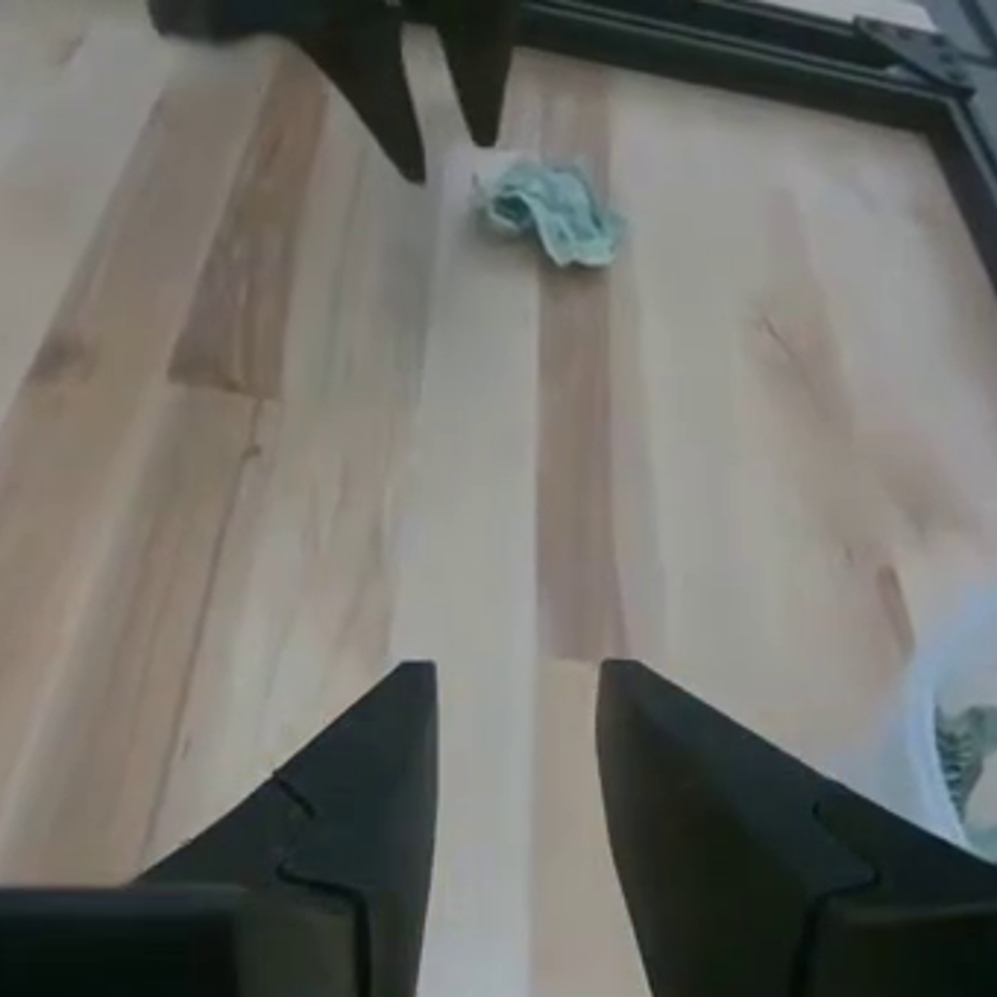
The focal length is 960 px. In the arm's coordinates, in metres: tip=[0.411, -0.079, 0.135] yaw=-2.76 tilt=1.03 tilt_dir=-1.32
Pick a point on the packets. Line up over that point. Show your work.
Packets: at (549, 203)
Going straight down, the gripper lands at: (340, 984)
Error right in the picture ≈ 0.071 m
Error up in the picture ≈ 0.311 m
Picture right, in the arm's axes = (cos(yaw), sin(yaw)) = (cos(-2.76), sin(-2.76)) = (-0.928, -0.372)
Picture up, in the arm's axes = (-sin(yaw), cos(yaw)) = (0.372, -0.928)
Move = error right * picture right + error up * picture up = 0.071 * (-0.928, -0.372) + 0.311 * (0.372, -0.928) = (0.050, -0.315) m
New position = tip + move = (0.411, -0.079) + (0.050, -0.315) = (0.461, -0.394) m
Distance to move = sqrt(0.050^2 + (-0.315)^2) = 0.319 m
Already lined up (within 0.02 m)? 0.319 >= 0.02, so no
